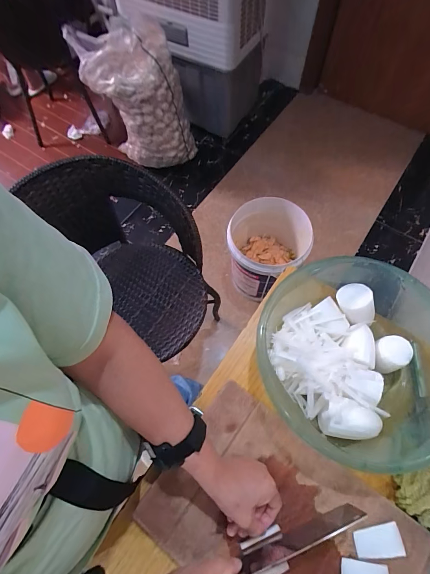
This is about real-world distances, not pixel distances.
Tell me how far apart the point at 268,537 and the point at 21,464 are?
36.8 cm

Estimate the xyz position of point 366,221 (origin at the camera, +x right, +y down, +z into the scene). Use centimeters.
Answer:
(73.5, -32.0, 150.7)

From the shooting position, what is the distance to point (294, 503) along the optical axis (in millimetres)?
443

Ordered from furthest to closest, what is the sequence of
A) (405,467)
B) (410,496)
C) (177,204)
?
1. (177,204)
2. (410,496)
3. (405,467)

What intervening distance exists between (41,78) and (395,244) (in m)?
2.226

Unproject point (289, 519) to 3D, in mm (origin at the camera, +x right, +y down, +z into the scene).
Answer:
(104, 325, 434)

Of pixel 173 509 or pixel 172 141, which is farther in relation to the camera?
pixel 172 141

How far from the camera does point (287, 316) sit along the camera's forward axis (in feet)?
1.786

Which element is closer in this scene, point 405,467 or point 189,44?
point 405,467

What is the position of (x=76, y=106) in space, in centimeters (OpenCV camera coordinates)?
(-84.9, -110.7, 190.4)

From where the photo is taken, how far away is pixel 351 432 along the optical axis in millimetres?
455

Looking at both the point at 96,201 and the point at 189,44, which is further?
the point at 189,44

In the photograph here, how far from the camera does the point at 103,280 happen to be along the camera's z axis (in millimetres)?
326

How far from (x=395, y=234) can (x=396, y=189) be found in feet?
0.793

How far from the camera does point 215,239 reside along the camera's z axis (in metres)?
1.531

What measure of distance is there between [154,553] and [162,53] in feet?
4.941

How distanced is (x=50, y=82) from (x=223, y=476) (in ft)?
7.711

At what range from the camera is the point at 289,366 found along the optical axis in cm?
48.7

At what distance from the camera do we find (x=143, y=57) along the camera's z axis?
1.271 metres

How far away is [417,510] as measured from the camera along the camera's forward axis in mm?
428

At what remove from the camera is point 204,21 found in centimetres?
122.5

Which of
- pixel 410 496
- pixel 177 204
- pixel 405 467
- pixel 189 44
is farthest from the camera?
pixel 189 44

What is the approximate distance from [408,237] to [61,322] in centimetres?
158.1
